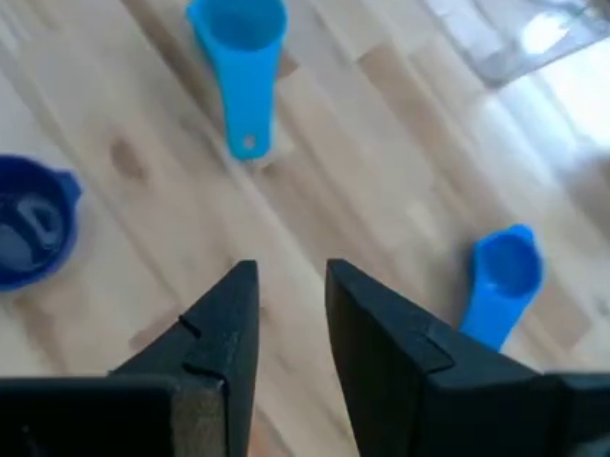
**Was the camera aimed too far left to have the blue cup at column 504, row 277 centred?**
Yes

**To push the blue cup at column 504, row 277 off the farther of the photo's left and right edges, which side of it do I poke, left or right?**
Right

